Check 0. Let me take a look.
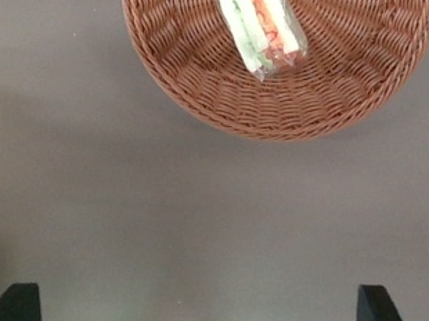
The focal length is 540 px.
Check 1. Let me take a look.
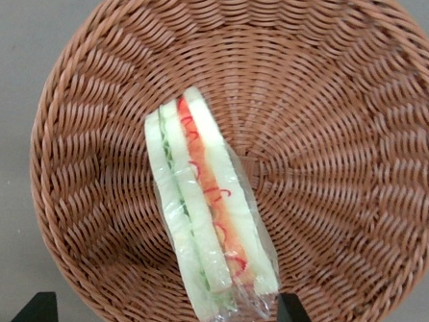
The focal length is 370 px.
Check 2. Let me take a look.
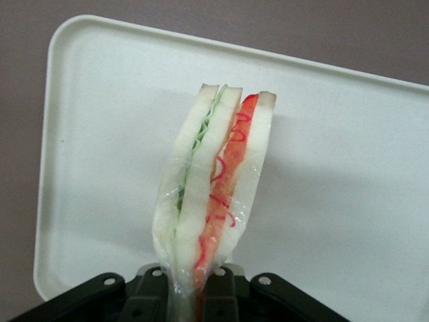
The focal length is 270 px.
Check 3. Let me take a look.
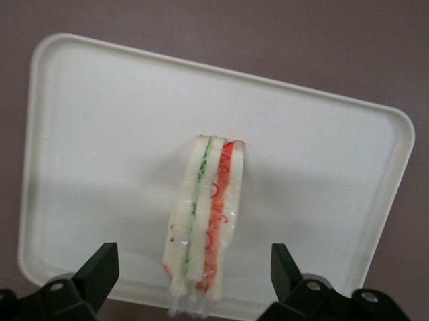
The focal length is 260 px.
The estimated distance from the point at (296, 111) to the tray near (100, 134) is 20 cm.
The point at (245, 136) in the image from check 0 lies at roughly 54 cm from the camera.
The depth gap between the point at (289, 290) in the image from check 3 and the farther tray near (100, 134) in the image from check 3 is 15 cm.
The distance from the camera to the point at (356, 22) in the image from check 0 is 52 cm.
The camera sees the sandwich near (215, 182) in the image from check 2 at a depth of 13 cm.
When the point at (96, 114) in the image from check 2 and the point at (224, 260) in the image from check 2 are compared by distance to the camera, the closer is the point at (224, 260) in the image from check 2.
